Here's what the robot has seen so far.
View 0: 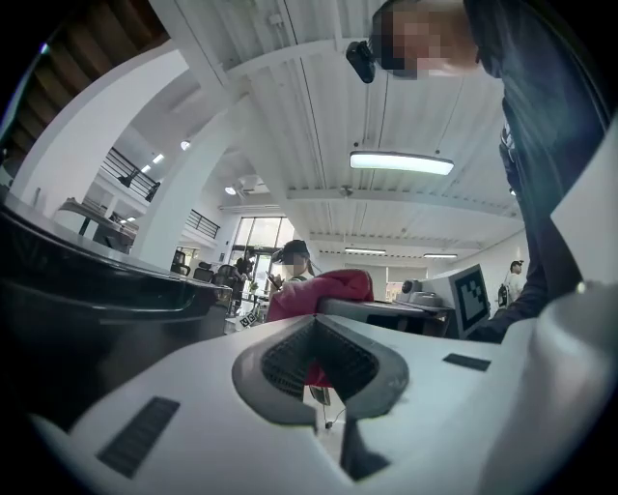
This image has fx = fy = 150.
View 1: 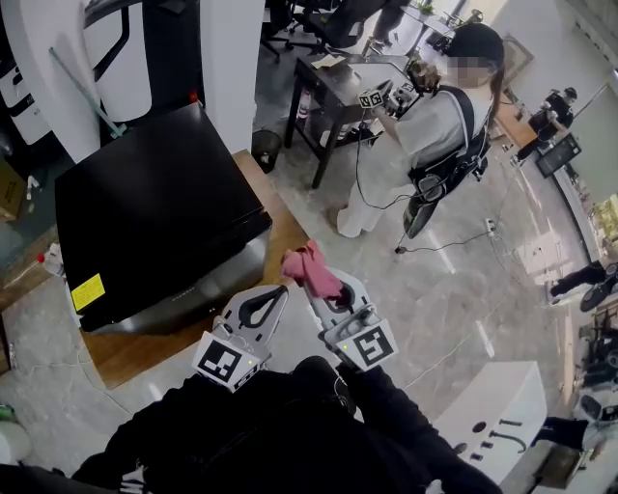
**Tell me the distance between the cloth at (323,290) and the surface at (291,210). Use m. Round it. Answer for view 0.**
2.9 meters

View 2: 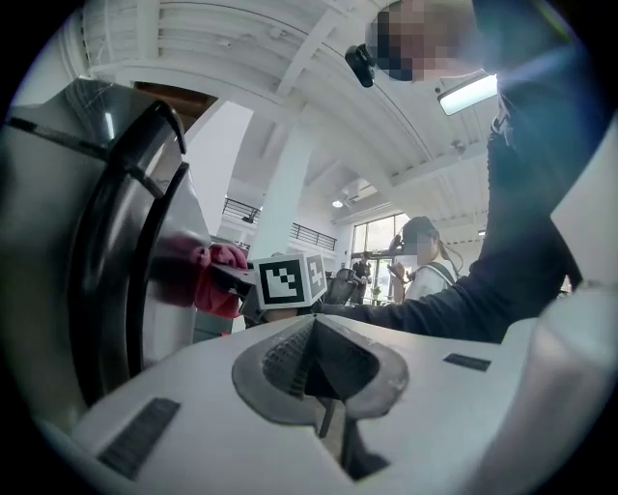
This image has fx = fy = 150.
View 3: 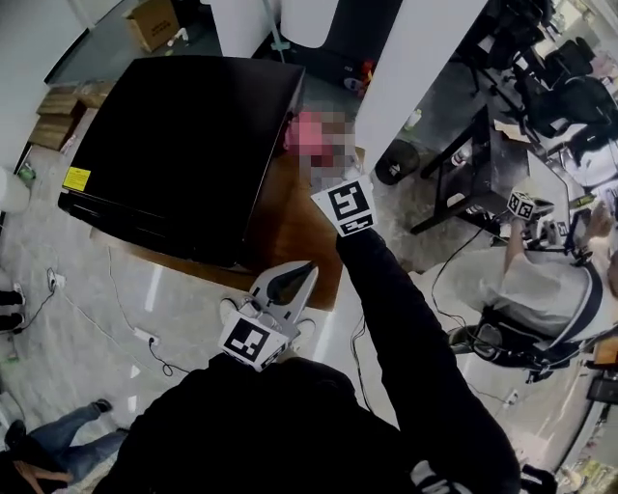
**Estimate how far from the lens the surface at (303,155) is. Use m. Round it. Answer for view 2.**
1.1 meters

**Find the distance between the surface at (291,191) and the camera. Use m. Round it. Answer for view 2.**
1.0 meters

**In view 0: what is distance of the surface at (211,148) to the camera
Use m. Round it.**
0.9 meters

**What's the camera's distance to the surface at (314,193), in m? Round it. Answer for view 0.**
2.4 meters

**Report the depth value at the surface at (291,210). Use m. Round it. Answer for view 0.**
2.9 meters

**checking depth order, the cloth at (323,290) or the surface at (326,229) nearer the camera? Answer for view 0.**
The cloth at (323,290)

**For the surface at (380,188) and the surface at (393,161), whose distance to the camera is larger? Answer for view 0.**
The surface at (380,188)

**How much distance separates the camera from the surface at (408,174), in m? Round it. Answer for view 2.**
1.8 meters

